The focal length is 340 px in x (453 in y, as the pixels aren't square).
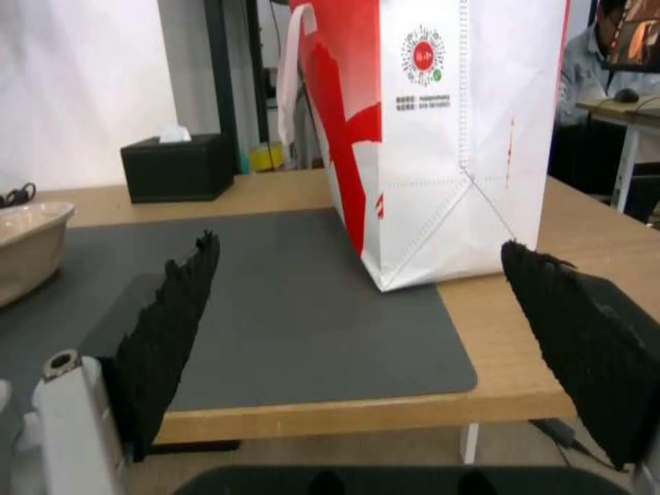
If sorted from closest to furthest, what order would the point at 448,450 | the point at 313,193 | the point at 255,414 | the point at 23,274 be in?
the point at 255,414 → the point at 23,274 → the point at 313,193 → the point at 448,450

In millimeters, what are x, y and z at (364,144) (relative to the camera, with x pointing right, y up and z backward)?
(39, 81, -366)

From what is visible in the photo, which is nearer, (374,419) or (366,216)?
(374,419)

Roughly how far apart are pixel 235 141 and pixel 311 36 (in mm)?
691

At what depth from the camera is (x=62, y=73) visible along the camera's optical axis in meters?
0.850

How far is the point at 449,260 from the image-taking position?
39.2 cm

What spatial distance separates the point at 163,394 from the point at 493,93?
1.239ft

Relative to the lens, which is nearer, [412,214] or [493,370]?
[493,370]

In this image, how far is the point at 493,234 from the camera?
393 mm

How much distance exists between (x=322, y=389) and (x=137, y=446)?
23.9cm

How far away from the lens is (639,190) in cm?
132.4

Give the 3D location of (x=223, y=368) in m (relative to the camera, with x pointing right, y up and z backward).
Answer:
(-0.105, -0.093, -0.334)

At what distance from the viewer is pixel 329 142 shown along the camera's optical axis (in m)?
0.415

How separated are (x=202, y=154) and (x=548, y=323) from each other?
710 millimetres

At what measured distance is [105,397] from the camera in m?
0.072

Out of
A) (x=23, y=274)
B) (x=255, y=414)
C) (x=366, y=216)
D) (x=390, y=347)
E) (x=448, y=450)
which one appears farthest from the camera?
(x=448, y=450)

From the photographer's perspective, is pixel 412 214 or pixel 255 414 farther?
pixel 412 214

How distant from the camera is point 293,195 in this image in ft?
2.367

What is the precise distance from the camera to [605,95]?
6.327 ft

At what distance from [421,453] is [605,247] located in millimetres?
845

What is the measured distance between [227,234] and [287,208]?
127 millimetres

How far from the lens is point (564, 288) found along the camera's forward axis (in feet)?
0.311

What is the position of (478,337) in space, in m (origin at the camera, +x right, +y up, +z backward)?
(0.153, -0.073, -0.340)
